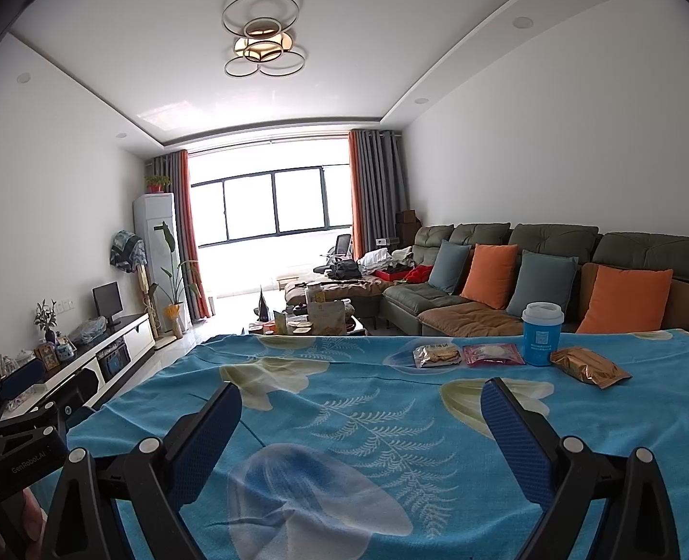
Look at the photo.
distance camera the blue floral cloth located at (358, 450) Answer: ~23 centimeters
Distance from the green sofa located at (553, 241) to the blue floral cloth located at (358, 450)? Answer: ~170 centimeters
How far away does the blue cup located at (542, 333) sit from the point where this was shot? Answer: ~31 centimeters
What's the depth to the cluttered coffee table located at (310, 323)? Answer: ~125 centimeters
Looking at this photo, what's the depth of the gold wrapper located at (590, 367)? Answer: ~25 centimeters
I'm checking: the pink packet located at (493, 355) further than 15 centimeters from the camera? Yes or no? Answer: yes
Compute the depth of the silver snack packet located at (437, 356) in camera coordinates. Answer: ~37 centimeters
